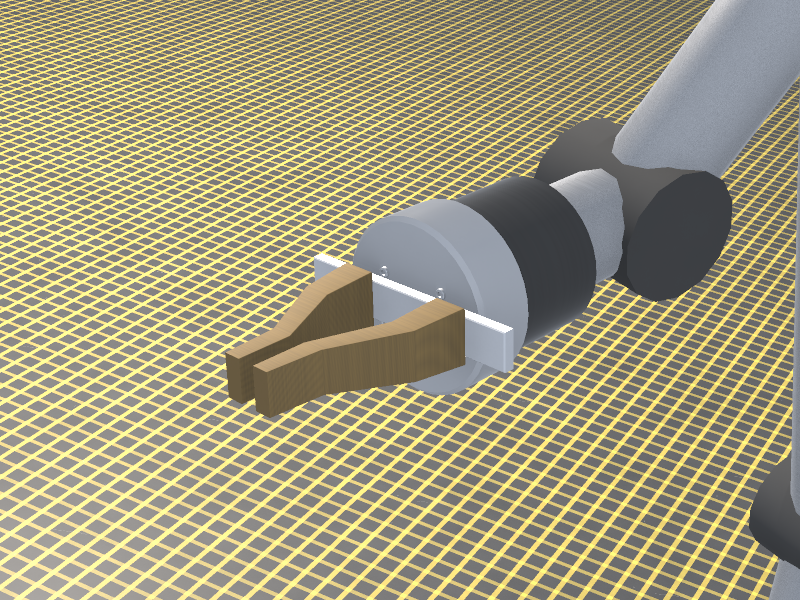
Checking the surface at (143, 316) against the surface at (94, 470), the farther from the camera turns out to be the surface at (143, 316).
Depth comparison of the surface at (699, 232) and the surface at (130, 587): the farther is the surface at (130, 587).
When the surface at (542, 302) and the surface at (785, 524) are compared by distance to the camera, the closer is the surface at (542, 302).
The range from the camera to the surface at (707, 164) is 29.4 inches.
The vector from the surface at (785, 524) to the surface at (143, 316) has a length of 24.6 inches.
